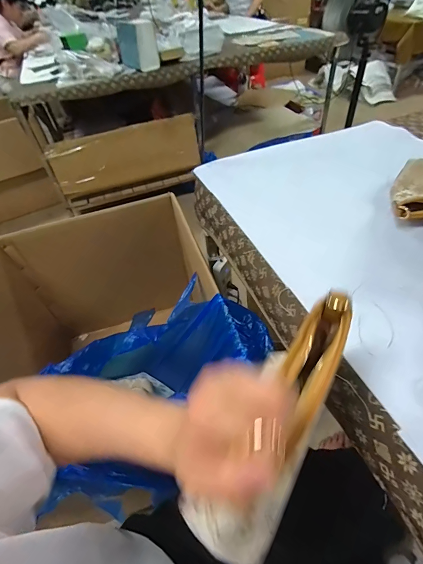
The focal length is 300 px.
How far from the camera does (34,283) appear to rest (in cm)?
111.8

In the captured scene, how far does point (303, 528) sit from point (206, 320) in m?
0.46

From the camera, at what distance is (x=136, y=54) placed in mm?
1450

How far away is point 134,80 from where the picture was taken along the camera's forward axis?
1470mm

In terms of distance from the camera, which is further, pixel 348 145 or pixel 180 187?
pixel 180 187

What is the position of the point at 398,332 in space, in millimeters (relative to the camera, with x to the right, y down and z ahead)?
(260, 70, 424)

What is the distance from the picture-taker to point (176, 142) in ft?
5.75

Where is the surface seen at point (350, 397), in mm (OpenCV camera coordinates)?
(180, 150, 396)

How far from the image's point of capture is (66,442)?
0.936 feet

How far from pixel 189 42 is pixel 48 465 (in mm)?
1867

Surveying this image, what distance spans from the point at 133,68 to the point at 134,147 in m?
0.37

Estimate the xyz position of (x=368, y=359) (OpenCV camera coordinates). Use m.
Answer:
(0.205, 0.102, 0.399)

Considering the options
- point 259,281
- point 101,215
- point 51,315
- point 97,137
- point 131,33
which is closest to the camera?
point 259,281

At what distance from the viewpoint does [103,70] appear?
1498 millimetres

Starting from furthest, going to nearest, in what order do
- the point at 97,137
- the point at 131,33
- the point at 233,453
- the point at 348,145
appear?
1. the point at 97,137
2. the point at 131,33
3. the point at 348,145
4. the point at 233,453

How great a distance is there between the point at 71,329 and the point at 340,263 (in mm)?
1156

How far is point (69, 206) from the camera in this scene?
1.80 metres

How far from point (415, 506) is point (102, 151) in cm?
182.4

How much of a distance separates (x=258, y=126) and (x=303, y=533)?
2.42 metres

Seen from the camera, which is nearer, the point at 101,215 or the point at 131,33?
the point at 101,215

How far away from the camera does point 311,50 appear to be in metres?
1.60

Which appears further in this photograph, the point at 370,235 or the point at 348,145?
the point at 348,145

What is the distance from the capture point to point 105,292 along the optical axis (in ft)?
4.34
